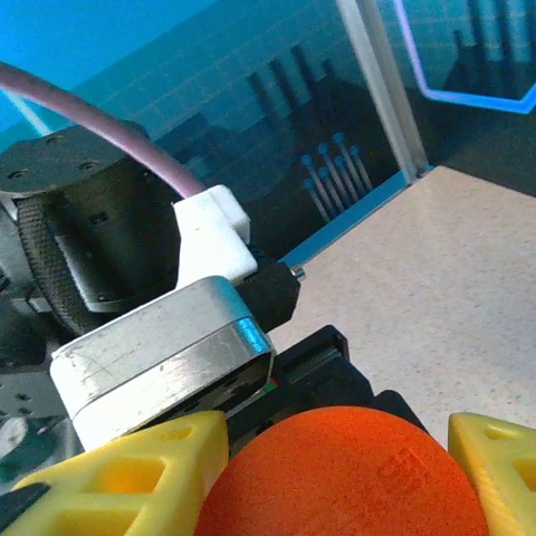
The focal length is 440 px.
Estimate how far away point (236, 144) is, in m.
0.72
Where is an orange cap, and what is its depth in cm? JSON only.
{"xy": [333, 471], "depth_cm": 7.6}
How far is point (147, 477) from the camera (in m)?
0.07
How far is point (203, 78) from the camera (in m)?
0.65
